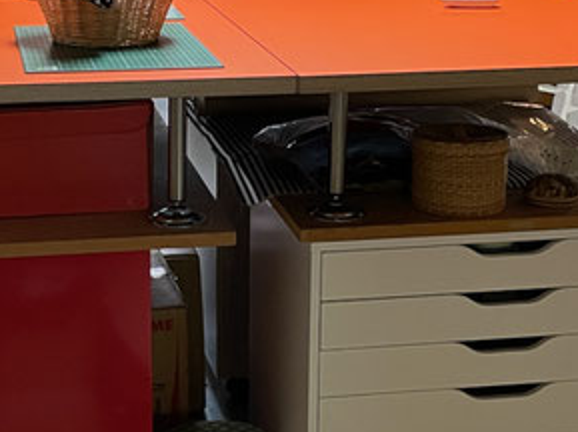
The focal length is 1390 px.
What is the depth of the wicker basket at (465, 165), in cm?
220.5
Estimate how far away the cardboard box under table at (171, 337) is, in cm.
273.0
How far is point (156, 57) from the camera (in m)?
2.162
